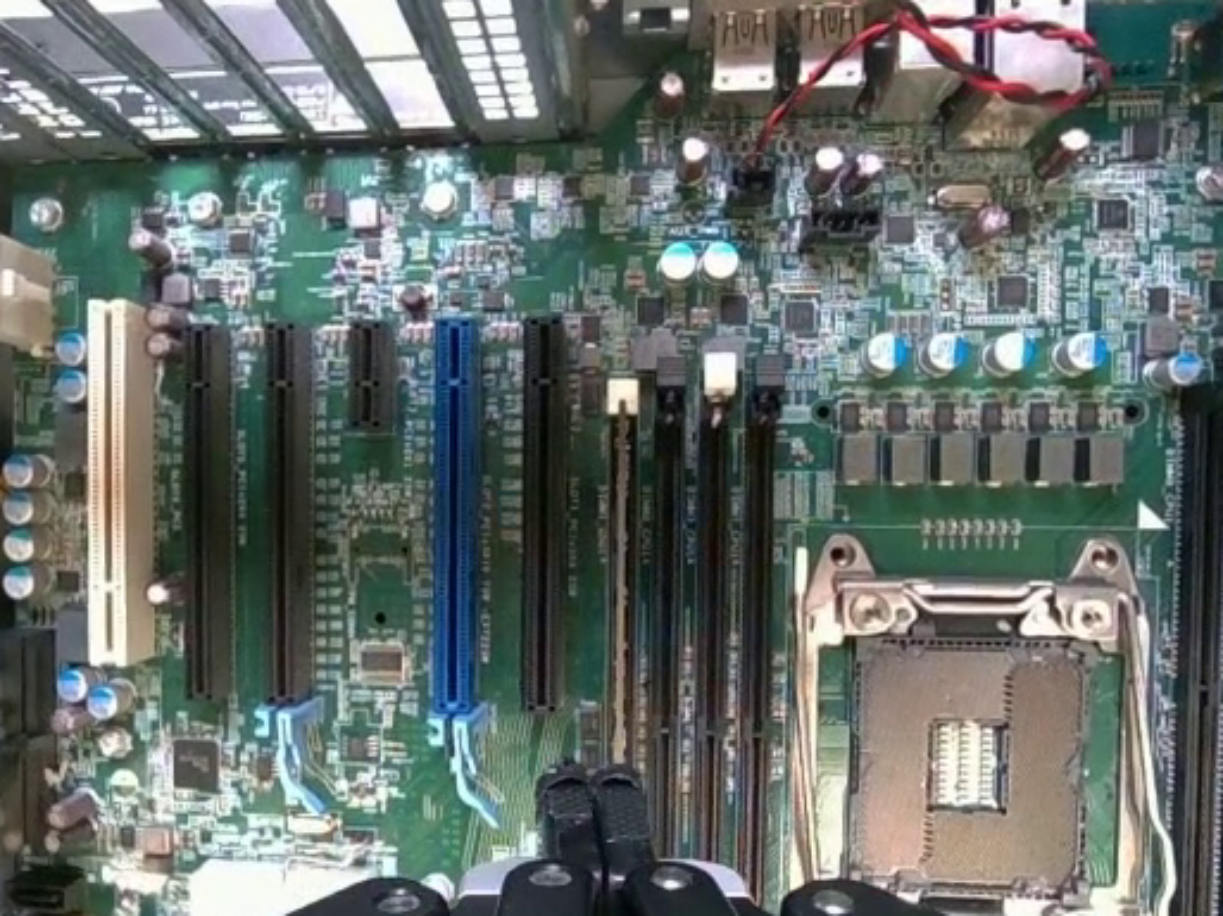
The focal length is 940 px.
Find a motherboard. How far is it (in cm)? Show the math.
Position in the image: (757, 479)
Opposite edges: (8, 500), (1207, 498)
Size in pixels = sqrt((1207 - 8)^2 + (500 - 498)^2) = 1199 px
Physical size ≈ 27.1 cm
Depth = focal length * physical size / size in pixels = 940 * 27.1 / 1199 = 21.2 cm
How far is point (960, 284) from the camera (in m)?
0.21
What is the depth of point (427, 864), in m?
0.23
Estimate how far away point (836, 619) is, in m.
0.21
